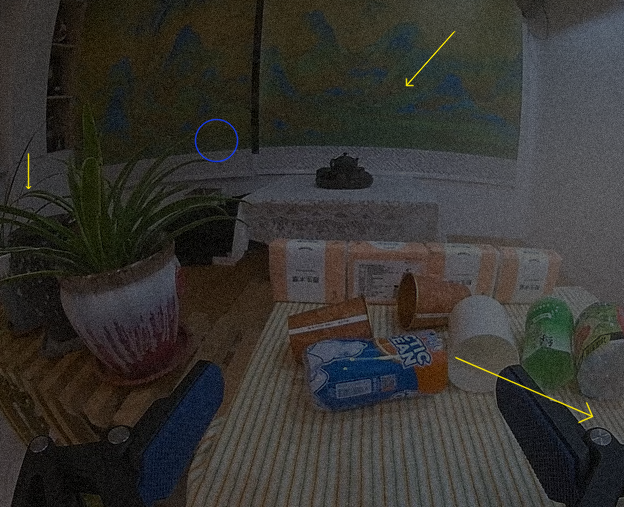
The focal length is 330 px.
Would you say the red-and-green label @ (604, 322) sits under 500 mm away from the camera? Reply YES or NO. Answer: YES
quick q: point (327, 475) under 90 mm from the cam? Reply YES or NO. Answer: NO
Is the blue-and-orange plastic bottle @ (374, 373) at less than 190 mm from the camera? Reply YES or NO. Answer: NO
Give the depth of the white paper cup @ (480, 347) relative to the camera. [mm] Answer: approximately 276 mm
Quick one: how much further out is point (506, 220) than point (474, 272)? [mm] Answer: approximately 1298 mm
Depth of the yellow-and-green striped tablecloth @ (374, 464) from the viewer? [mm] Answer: approximately 229 mm
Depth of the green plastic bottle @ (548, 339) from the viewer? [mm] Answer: approximately 274 mm
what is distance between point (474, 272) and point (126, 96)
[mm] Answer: approximately 2288 mm
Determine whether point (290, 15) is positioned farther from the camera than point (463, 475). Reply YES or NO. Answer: YES
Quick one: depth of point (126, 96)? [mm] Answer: approximately 1789 mm
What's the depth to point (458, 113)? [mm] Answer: approximately 1583 mm
